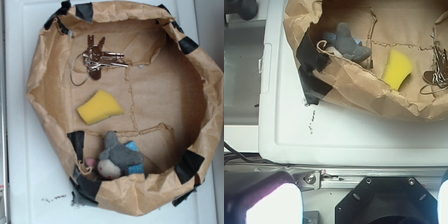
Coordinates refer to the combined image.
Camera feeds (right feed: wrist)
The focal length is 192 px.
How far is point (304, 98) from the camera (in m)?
0.30
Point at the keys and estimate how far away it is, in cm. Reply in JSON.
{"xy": [444, 72], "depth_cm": 29.1}
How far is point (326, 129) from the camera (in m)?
0.30
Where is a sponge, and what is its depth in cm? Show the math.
Location: (396, 69)
Endpoints: (386, 64), (406, 77)
Apparent size = √((406 − 386)² + (77 − 64)²) = 24 px
True size ≈ 3.5 cm
Distance = focal length × true size ÷ apparent size = 192 × 3.5 ÷ 24 = 28.0 cm
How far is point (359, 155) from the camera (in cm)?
29.0
